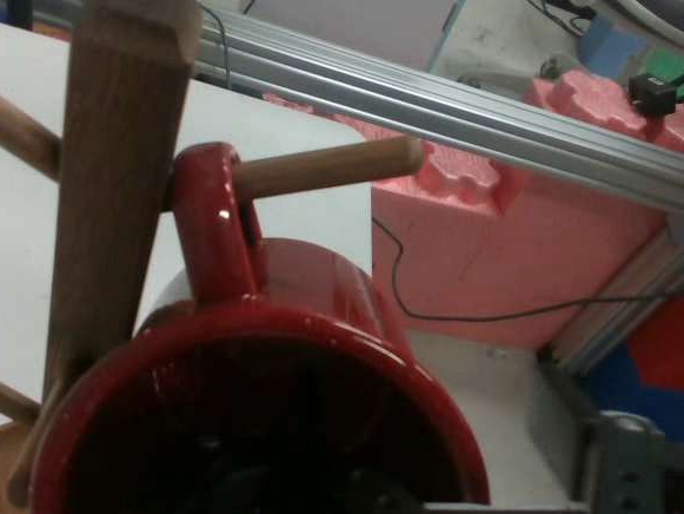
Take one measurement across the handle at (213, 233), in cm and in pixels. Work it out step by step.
Actual span ≈ 3.7 cm
Edges: (199, 145), (225, 300)
Span in the image = √((225 - 199)² + (300 - 145)²) = 157 px
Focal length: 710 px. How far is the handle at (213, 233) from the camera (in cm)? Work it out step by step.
Distance from the camera = focal length × actual span / span in the image = 710 × 3.7 / 157 = 16.7 cm
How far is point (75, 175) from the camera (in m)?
0.150
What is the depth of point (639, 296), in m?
1.181
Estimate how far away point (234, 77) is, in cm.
87.6
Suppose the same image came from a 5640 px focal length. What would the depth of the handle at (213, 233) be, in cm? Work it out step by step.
Distance from the camera = focal length × actual span / span in the image = 5640 × 3.7 / 157 = 132.9 cm
